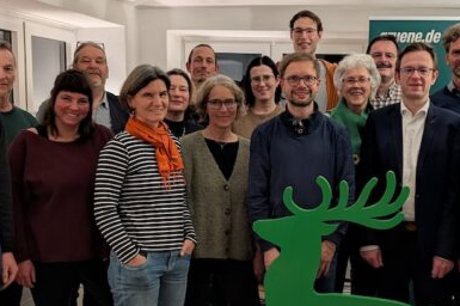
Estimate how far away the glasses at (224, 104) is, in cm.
305.1
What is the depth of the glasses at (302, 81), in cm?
288.9
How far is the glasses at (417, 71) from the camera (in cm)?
289.2
